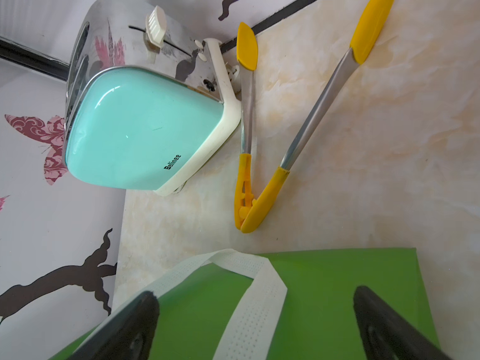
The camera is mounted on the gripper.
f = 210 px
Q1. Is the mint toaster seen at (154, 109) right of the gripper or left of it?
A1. Looks like left.

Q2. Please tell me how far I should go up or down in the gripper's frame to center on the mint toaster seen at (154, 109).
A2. The gripper should go 4.6cm up.

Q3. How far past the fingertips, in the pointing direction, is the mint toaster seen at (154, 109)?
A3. Close to 21.4cm.

